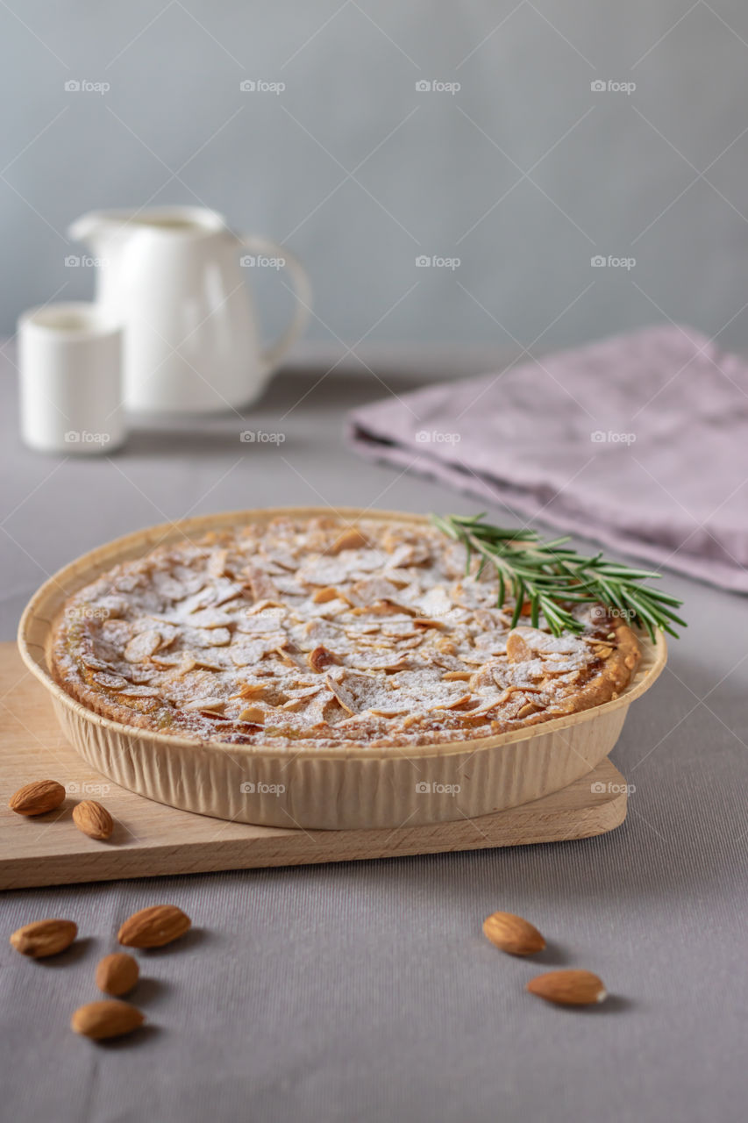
<question>Tell me the width of the white ceramic pitcher in the real world. (Unit: inches) Answer in a sentence.</question>
<answer>The breadth of the white ceramic pitcher is about 4.1 in.</answer>
<question>What does the white ceramic cup measure across? (Unit: inches) Answer in a sentence.</question>
<answer>The real width of the white ceramic cup is roughly 1.7 in.</answer>
<question>is the rosemary sprig thinner than 0.5 in across</question>
<answer>No</answer>
<question>In this picture, how far from the camera is the white ceramic pitcher? (Unit: inches) Answer in a sentence.</question>
<answer>The white ceramic pitcher lies at roughly 29.9 in from the camera.</answer>
<question>I'd like the real length of the rosemary sprig, please. (Unit: inches) Answer in a sentence.</question>
<answer>Measured along its longest side, the rosemary sprig is about 3.7 in.</answer>
<question>Let me know the length of the white ceramic cup. (Unit: inches) Answer in a sentence.</question>
<answer>A ruler laid along the white ceramic cup would read about 2.5 in.</answer>
<question>Which one is less deep in the scene, the rosemary sprig or the pitcher handle? Answer in a sentence.</question>
<answer>The nearer to the camera, of the rosemary sprig and the pitcher handle, is the rosemary sprig.</answer>
